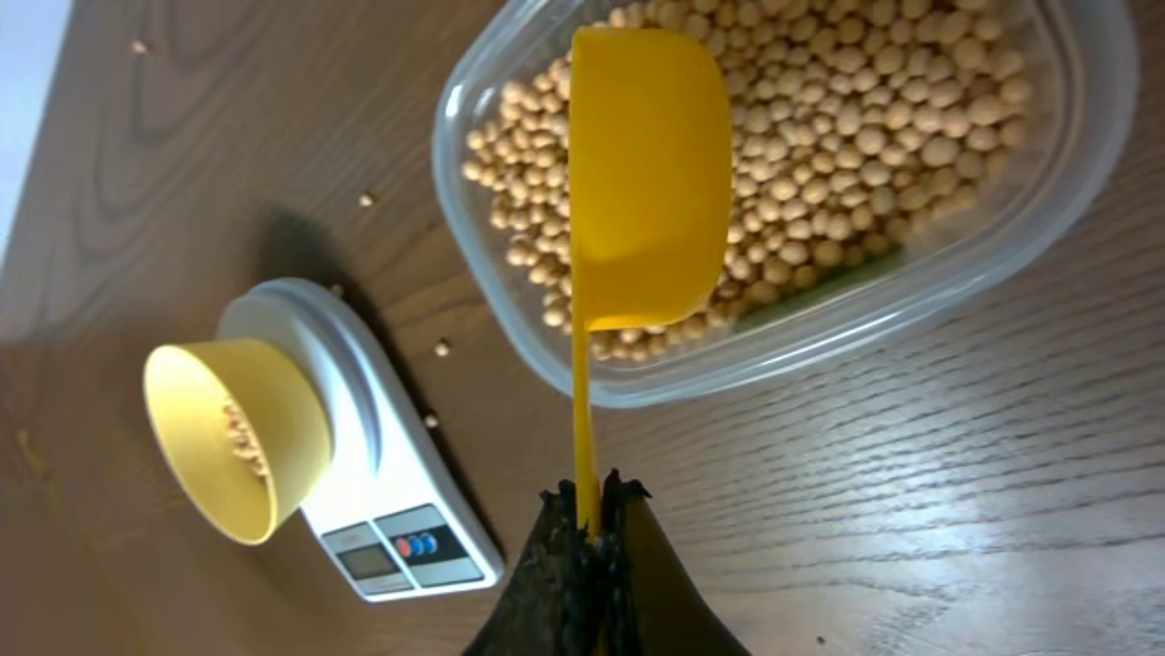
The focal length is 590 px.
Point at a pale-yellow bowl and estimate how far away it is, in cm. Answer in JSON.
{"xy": [184, 389], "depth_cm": 34.6}
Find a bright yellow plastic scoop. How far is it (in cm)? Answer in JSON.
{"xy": [648, 99], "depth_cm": 10.7}
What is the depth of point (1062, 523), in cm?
19.0
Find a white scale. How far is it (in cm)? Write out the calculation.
Pixel: (394, 525)
Edges: (259, 285), (434, 593)
Size in the image = √((434 − 259)² + (593 − 285)²) = 354 px
Physical size ≈ 21.7 cm
Depth = focal length × physical size ÷ size in the image = 590 × 21.7 ÷ 354 = 36.2 cm
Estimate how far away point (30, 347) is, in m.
0.72
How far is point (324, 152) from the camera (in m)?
0.32
